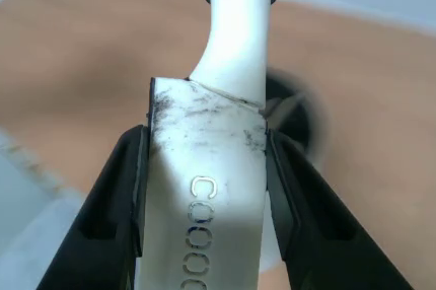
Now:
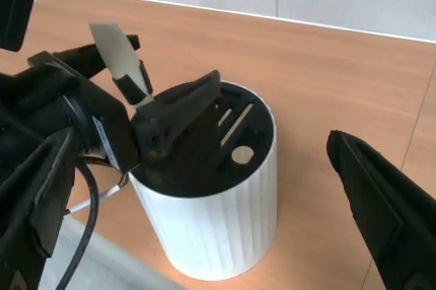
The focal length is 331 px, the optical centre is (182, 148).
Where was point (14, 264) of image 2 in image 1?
on the gripper
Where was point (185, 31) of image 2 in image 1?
hidden
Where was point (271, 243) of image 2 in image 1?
hidden
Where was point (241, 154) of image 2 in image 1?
hidden
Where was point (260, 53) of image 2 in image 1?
[299, 36]
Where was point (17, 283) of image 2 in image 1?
on the gripper
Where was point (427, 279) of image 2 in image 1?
on the gripper
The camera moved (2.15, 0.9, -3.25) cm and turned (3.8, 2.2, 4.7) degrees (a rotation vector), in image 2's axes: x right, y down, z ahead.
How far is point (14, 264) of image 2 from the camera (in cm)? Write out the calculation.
Same point in image 1: it moves with the camera, so can't triangulate
Depth by eye ≈ 7.5 cm
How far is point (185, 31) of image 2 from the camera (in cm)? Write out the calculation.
Same point in image 1: hidden, so can't triangulate
Depth by eye ≈ 78.3 cm
